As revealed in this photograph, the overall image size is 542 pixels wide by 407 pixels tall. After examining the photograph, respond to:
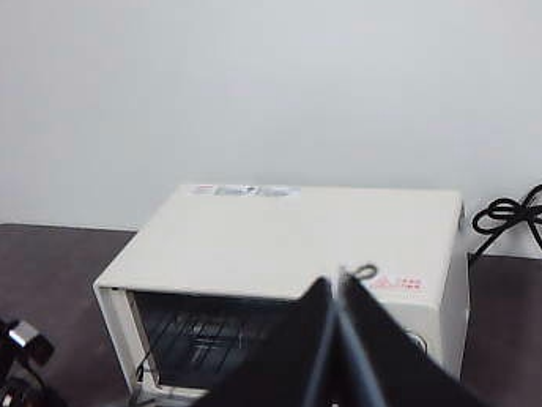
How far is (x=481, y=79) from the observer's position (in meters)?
0.875

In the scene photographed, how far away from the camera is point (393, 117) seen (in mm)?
946

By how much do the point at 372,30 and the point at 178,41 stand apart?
27.8 cm

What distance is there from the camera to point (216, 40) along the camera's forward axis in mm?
974

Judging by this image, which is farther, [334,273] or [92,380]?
[92,380]

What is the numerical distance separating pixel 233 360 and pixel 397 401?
70.9 centimetres

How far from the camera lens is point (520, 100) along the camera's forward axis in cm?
87.2

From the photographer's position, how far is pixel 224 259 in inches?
29.59

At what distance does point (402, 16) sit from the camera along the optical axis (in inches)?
34.17

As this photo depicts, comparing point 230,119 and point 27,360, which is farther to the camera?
point 230,119

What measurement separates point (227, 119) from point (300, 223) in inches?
12.09

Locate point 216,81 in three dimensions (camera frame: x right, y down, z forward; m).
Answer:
(-0.077, -0.173, 1.009)

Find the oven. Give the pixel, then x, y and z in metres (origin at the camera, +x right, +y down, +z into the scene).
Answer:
[293,237], at (0.025, 0.036, 0.763)

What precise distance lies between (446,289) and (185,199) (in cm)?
34.9

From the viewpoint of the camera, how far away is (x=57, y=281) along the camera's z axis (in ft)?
3.698

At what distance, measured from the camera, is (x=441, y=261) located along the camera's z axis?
685mm

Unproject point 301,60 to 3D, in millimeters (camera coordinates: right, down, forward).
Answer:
(41, -193, 948)

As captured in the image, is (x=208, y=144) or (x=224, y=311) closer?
(x=224, y=311)
